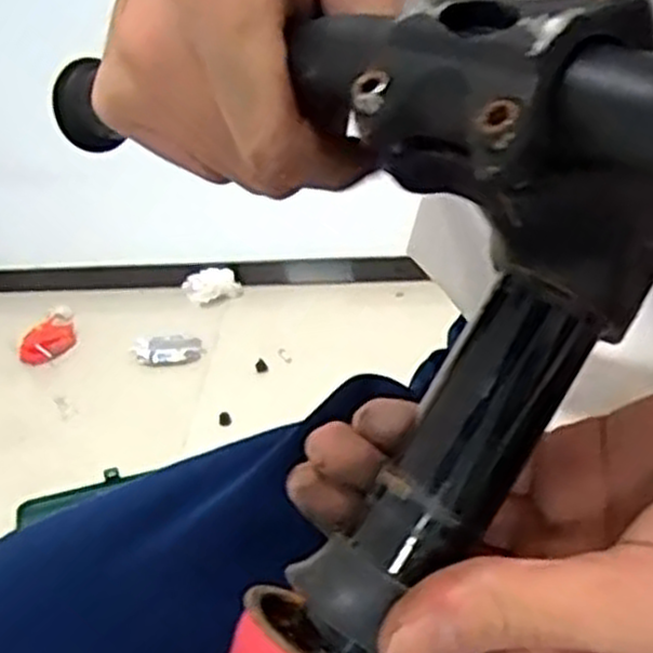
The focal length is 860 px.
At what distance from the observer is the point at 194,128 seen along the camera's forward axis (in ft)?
0.755

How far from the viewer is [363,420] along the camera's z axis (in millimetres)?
215

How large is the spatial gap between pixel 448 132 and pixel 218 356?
4.030ft

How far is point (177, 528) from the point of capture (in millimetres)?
299

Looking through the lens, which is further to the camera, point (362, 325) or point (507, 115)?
point (362, 325)

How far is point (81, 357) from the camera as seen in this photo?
1413 mm

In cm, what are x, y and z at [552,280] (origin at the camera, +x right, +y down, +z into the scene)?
(5.1, -1.0, 20.0)

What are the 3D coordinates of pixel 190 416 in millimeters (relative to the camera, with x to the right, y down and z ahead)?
(-198, 132, 1224)

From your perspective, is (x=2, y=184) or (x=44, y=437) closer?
(x=44, y=437)

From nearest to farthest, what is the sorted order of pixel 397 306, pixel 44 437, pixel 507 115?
pixel 507 115
pixel 44 437
pixel 397 306

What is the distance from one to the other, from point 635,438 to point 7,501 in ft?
3.229

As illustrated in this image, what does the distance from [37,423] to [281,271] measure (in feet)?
1.837

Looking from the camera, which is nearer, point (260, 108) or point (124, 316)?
point (260, 108)

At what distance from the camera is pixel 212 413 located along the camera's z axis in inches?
48.51

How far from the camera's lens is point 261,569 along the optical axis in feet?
0.991

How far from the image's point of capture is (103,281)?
1.573 m

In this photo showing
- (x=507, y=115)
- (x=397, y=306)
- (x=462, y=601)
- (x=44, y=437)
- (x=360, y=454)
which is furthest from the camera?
(x=397, y=306)

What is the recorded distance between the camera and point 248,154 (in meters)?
0.211

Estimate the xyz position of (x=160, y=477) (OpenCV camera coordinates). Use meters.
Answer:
(-0.069, 0.062, 0.347)

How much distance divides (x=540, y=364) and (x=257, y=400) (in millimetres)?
1087

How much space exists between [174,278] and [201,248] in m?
0.081

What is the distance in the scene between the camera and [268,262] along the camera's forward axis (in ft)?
5.374

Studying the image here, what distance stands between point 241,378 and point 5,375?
15.56 inches
